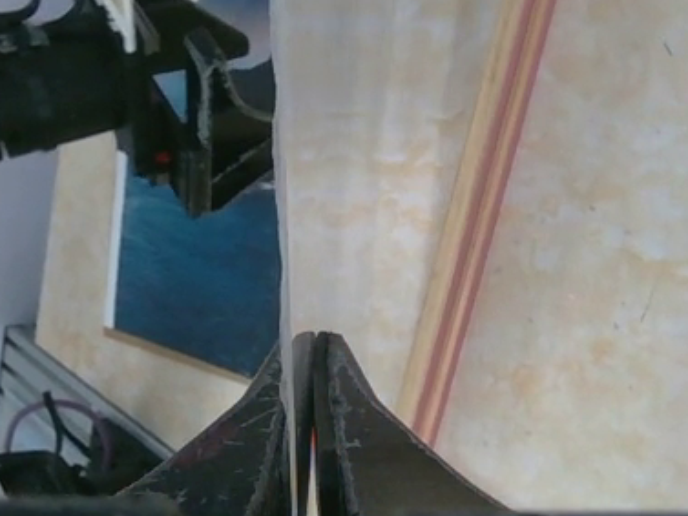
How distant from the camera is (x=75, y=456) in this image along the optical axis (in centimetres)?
73.0

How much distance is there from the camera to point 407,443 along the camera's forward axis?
9.3 cm

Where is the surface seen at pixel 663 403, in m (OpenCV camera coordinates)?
(0.154, 0.070, 0.382)

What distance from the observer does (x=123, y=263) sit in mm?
695

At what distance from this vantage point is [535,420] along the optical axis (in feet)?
1.41

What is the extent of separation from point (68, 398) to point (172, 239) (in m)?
0.23

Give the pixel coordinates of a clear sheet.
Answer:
(382, 70)

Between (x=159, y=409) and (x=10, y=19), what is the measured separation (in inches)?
15.66

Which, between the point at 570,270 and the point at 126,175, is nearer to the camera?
the point at 570,270

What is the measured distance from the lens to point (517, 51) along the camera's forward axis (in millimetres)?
418

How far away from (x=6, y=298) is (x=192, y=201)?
555mm

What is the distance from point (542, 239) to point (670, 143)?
82 millimetres

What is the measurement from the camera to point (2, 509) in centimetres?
3.4

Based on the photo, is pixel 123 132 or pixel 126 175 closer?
pixel 123 132

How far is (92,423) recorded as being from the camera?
0.73m

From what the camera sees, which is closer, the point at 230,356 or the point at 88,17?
the point at 88,17

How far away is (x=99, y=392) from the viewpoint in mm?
733

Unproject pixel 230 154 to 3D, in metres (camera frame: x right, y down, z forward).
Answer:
(-0.055, -0.051, 0.383)
